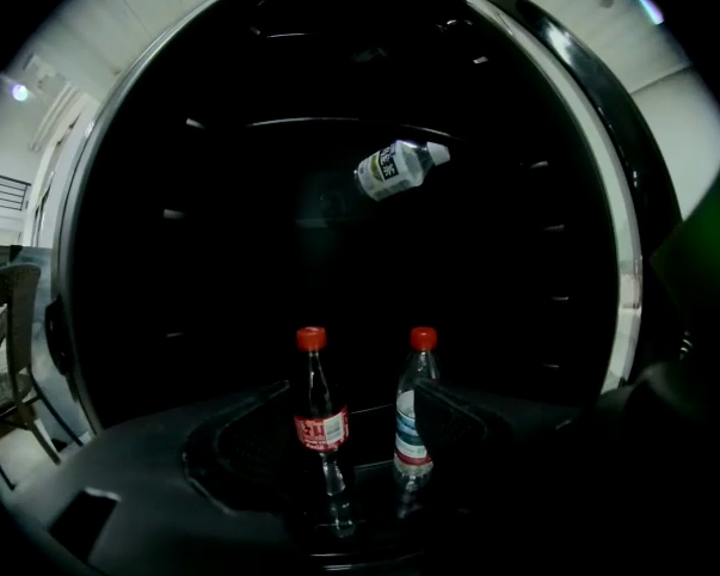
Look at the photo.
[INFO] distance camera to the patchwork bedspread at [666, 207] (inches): no patchwork bedspread in view
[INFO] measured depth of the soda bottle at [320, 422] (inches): 5.7
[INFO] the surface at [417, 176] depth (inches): 8.1
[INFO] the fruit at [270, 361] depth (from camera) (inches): fruit not found
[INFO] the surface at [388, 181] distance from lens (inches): 8.4
